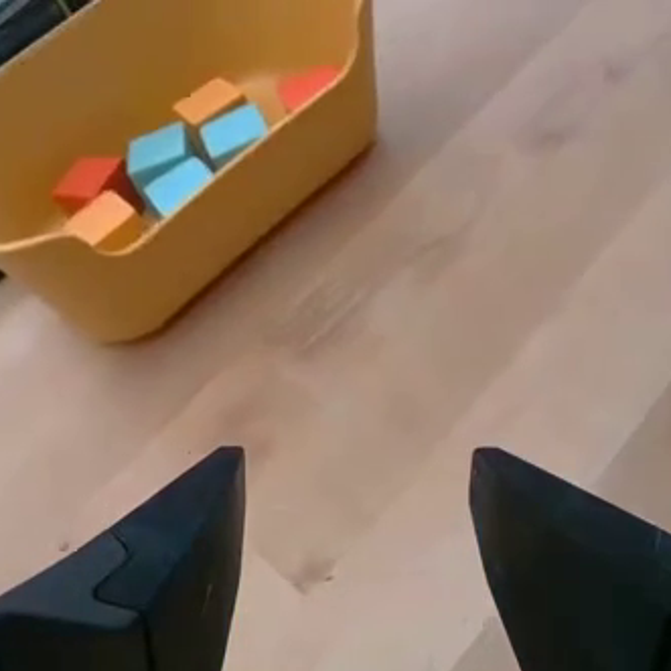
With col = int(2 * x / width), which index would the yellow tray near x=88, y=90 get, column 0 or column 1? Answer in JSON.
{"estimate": "column 0"}

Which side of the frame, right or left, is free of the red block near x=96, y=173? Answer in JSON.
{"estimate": "right"}

